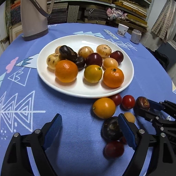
The depth gap between the white plate at pixel column 127, row 65 and the farther paper cup at pixel column 122, row 30 is 19.9 cm.
The depth gap between the dark wrinkled fruit at pixel column 111, row 128 and the farther can at pixel column 136, row 36 is 27.0 cm.
The depth gap between the spot at pixel column 92, row 128 and the farther spot at pixel column 67, row 96 is 3.0 cm.
The depth gap between the dark brown mangosteen at pixel column 143, row 103 and the farther spot at pixel column 103, row 40 is 12.0 cm.
The depth gap between the spot at pixel column 34, row 122 and the farther spot at pixel column 43, row 86 is 4.6 cm.
Seen from the camera, the spot at pixel column 118, row 97 lies at a depth of 15.0 cm.
